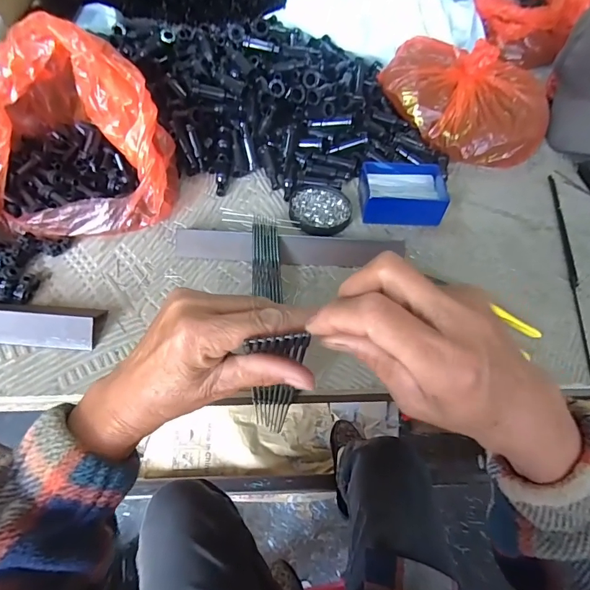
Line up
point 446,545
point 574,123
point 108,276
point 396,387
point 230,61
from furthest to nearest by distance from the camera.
point 574,123 → point 230,61 → point 446,545 → point 108,276 → point 396,387

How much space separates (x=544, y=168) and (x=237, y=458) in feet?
2.983

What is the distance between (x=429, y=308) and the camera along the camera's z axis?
0.182m

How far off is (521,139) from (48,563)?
0.749m

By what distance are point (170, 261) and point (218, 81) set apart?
0.926ft

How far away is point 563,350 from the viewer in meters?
0.471

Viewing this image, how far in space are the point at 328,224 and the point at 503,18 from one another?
26.69 inches

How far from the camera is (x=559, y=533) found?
22.6 cm

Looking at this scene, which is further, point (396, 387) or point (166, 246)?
point (166, 246)

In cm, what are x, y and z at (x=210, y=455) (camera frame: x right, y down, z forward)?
(-21.3, 40.5, 103.9)

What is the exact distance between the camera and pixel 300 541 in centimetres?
103.2

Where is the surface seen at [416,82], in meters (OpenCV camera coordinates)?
(0.191, -0.335, 0.651)

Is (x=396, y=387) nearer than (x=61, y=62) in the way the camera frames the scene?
Yes

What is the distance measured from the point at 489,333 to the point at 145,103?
19.01 inches

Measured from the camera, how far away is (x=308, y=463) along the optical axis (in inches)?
42.84

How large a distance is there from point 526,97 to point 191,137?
0.529m

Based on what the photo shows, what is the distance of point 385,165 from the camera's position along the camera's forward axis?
600 millimetres

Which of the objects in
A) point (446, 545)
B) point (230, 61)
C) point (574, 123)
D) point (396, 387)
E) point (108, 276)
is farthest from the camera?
point (574, 123)

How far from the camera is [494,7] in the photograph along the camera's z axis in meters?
0.859

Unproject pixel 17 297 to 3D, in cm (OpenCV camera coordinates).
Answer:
(-30.1, 0.2, 44.7)

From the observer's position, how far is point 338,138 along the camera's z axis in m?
0.637

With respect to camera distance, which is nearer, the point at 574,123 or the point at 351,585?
the point at 351,585

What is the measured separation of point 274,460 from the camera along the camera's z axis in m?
1.054
